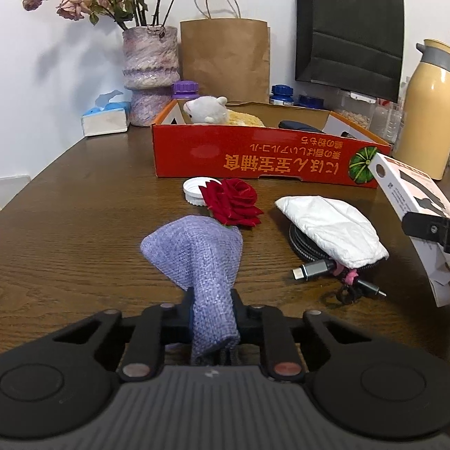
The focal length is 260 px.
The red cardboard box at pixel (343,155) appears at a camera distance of 29.3 cm.
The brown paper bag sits 47.8 cm from the camera.
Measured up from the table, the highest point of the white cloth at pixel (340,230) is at 3.2 cm.
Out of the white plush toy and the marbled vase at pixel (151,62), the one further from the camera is the marbled vase.
